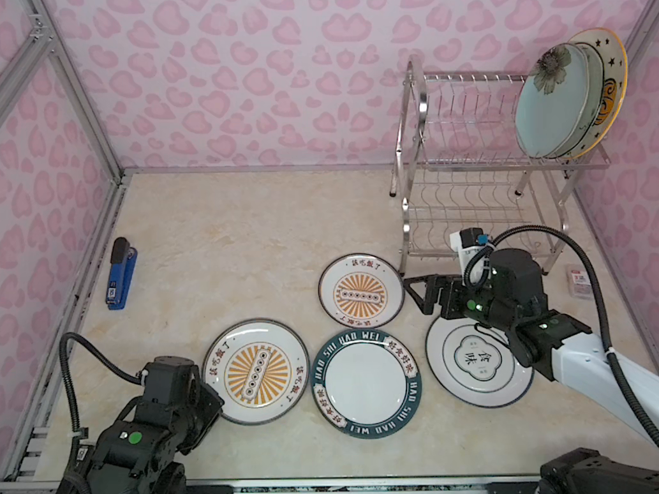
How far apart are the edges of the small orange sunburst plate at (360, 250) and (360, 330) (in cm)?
17.9
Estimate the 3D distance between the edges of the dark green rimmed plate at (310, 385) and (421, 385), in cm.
20.1
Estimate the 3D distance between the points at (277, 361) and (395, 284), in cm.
29.0
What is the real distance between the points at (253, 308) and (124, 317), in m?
0.265
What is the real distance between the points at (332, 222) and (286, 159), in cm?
23.9
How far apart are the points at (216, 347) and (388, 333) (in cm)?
33.2
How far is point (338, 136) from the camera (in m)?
1.197
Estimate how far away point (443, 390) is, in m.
0.855
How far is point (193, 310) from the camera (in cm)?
98.4
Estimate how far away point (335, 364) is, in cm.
89.7
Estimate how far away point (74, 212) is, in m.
1.095
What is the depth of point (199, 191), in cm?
121.1
